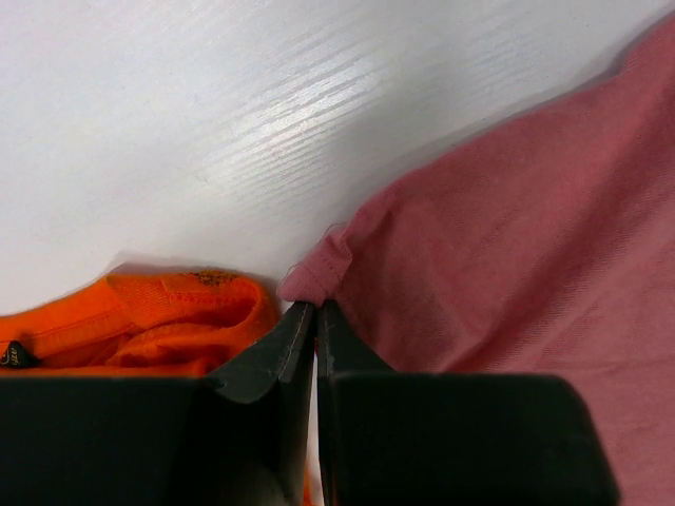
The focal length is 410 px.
- estimated 3D distance, the spot at pixel (x=293, y=371) to the spot at pixel (x=113, y=89) (cm): 11.1
- depth of the spot at pixel (x=367, y=326) (cm): 15.4
- the spot at pixel (x=367, y=326) → the spot at pixel (x=166, y=67) length (cm): 11.0
